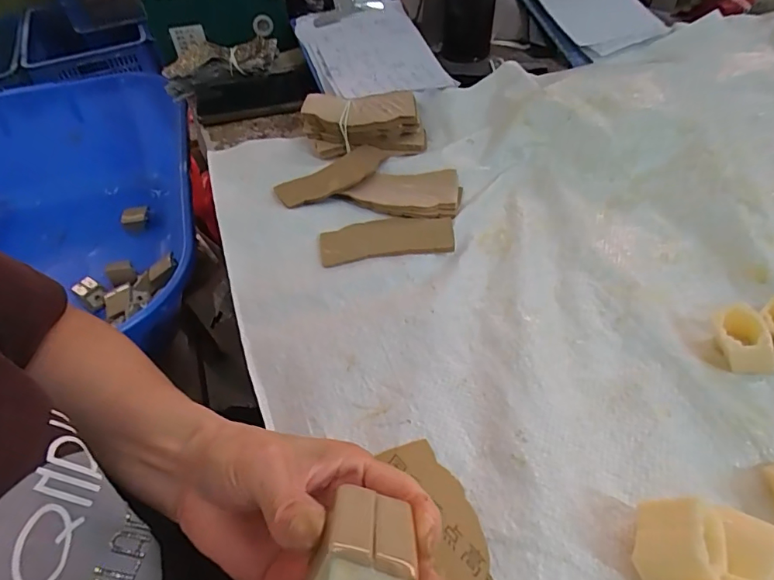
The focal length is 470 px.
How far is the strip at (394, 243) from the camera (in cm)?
39.7
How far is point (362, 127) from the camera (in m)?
0.46
